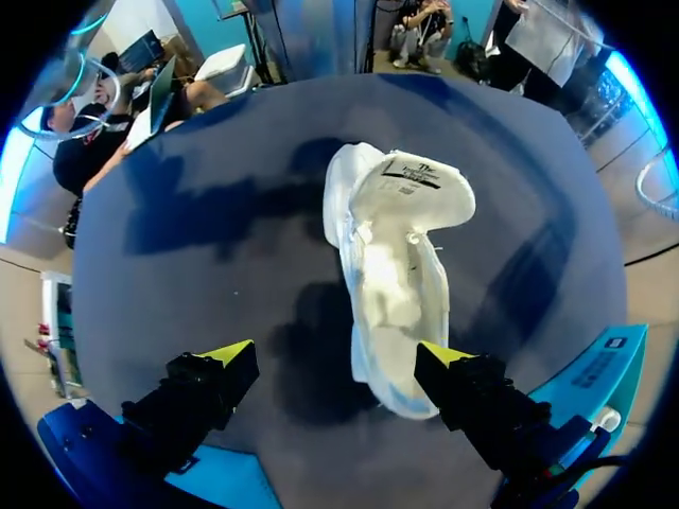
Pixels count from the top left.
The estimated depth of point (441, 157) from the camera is 0.289m.
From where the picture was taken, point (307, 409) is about 0.231m away.
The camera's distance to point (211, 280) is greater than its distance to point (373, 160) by 0.048m.
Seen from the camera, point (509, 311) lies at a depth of 0.237m.
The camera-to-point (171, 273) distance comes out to 0.278m.
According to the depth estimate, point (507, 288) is 0.243m from the camera.
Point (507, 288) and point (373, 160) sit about 0.246m from each other.
